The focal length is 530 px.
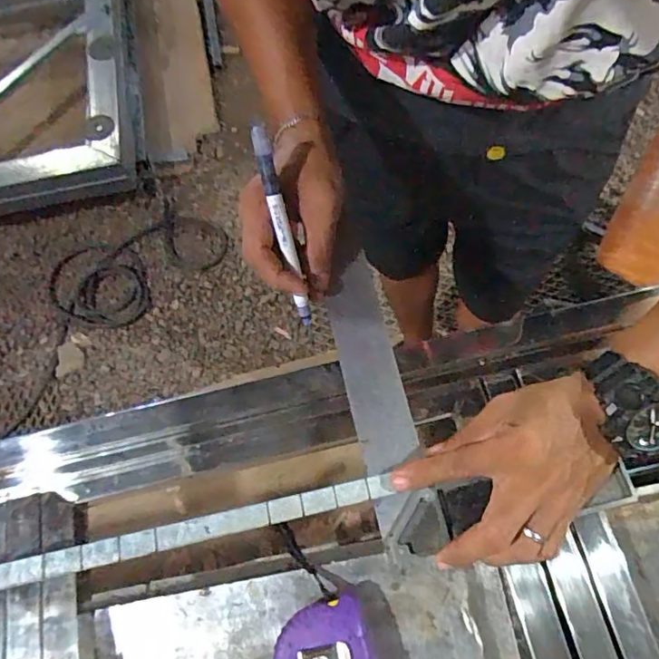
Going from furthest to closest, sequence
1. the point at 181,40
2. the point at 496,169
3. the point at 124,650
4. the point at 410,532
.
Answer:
the point at 181,40 → the point at 496,169 → the point at 124,650 → the point at 410,532

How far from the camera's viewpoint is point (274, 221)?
39.4 cm

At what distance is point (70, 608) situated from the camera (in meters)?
0.392

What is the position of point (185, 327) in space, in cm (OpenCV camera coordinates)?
(-37.4, -0.3, 140.7)

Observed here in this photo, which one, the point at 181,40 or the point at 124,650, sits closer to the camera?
the point at 124,650

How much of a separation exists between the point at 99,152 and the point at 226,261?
392 mm

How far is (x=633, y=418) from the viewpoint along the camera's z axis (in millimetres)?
314

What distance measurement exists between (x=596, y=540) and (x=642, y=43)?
0.324 m

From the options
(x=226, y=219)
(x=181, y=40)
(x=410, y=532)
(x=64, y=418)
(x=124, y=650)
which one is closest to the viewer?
(x=410, y=532)

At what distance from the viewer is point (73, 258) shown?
1.497 m

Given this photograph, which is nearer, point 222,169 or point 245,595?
point 245,595

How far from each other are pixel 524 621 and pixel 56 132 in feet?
5.488

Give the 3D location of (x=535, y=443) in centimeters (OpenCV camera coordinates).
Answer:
(12.9, 7.2, 32.0)

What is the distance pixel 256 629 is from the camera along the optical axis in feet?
1.287

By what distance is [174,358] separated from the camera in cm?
137.5

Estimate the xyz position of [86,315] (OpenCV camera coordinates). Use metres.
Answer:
(-0.638, -0.034, 1.438)

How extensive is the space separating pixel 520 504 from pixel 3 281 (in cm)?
156.1

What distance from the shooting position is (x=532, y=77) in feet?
1.159

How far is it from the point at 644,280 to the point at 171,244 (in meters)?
1.161

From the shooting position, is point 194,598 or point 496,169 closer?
point 194,598

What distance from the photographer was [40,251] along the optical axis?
1522 millimetres

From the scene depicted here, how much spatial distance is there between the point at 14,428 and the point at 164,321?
1.429ft

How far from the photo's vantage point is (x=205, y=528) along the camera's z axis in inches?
14.04
